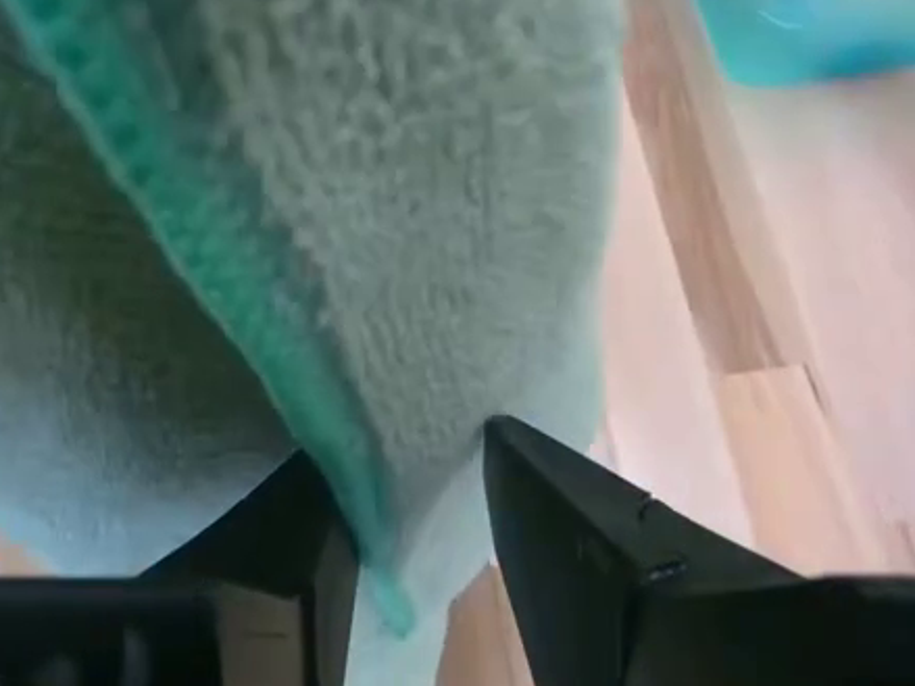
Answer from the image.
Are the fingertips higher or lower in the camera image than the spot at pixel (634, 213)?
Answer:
Lower
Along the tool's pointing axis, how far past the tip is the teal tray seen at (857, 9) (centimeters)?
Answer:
22.1 cm
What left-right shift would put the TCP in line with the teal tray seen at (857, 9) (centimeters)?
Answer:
Right by 20.2 cm
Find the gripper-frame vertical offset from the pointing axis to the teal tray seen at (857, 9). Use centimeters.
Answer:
Up by 8.1 cm
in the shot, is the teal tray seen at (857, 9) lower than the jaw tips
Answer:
No
